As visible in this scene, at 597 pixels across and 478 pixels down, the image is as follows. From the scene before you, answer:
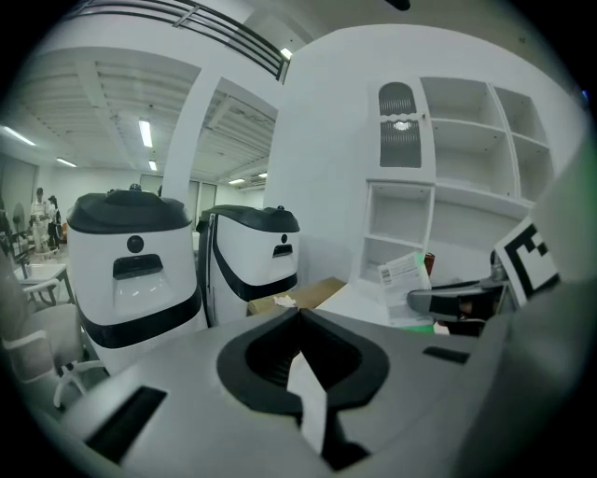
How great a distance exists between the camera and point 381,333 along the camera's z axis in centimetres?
6.2

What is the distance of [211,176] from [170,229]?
548.6 cm

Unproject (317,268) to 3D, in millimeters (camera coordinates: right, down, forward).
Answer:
(156, 236, 1097)

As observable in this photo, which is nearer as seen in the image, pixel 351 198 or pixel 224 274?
pixel 224 274

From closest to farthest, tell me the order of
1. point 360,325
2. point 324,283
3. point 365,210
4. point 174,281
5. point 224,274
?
point 360,325 < point 174,281 < point 365,210 < point 224,274 < point 324,283

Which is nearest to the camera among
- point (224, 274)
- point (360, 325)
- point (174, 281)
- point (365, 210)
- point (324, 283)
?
point (360, 325)

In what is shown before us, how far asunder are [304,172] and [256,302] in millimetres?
1081

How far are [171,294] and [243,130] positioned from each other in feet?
9.56

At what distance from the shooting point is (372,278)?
79.8 cm

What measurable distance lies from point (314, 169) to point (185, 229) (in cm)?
101.2

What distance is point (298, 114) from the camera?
3.932 feet

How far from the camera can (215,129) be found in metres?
2.06

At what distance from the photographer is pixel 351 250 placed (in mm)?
917

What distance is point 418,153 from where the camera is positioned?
0.44 m

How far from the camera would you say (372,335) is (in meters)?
0.06

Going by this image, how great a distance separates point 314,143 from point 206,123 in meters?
2.16

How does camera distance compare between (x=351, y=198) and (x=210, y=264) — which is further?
(x=351, y=198)

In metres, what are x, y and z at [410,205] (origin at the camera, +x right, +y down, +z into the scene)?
(0.639, -0.186, 0.664)

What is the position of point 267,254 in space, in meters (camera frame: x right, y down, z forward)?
(-0.161, 0.083, 0.728)

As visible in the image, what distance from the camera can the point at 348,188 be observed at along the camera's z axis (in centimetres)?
91.6

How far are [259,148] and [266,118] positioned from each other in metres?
1.16

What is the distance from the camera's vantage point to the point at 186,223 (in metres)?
0.47

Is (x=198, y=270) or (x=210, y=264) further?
(x=198, y=270)
